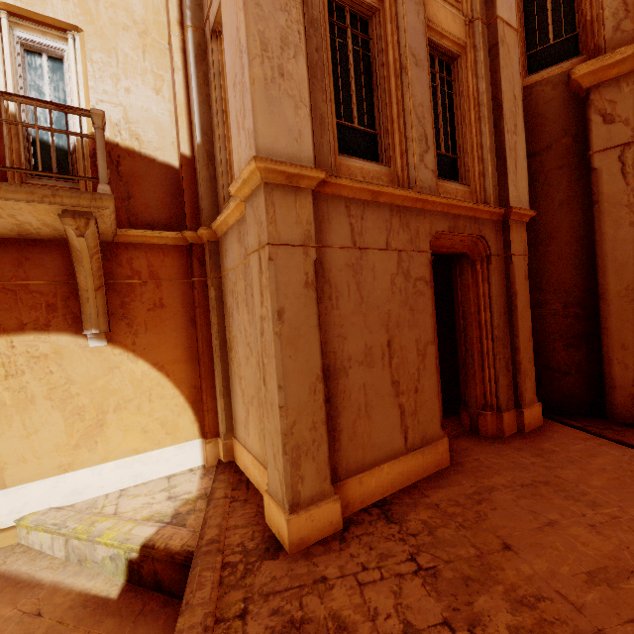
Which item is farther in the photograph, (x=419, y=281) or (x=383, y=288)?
(x=419, y=281)

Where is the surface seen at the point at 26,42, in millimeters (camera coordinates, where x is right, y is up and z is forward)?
(-5066, 4790, 5523)

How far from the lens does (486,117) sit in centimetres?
645

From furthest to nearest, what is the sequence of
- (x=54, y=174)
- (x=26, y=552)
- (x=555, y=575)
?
1. (x=26, y=552)
2. (x=54, y=174)
3. (x=555, y=575)

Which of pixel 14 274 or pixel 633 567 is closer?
pixel 633 567

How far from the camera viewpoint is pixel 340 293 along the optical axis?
446 cm

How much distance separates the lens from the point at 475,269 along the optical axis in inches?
257

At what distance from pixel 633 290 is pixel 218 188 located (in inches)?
341

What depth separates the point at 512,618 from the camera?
2.78 meters

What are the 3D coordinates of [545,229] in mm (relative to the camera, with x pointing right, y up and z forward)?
(5450, 2093, 7566)

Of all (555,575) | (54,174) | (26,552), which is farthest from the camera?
(26,552)

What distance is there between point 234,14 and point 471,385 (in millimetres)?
7281

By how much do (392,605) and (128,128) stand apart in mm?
8198

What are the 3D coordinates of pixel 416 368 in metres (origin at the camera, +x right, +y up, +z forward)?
(1.64, -0.84, 5.21)

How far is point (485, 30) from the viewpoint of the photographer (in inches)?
258

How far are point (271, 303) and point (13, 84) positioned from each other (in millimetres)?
6060

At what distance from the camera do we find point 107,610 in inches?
156

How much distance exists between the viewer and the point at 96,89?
5.76m

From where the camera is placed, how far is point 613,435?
6.06 metres

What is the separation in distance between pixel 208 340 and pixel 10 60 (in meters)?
5.67

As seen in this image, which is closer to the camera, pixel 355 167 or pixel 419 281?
pixel 355 167

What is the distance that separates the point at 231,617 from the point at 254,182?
179 inches

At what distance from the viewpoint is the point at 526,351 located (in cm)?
675
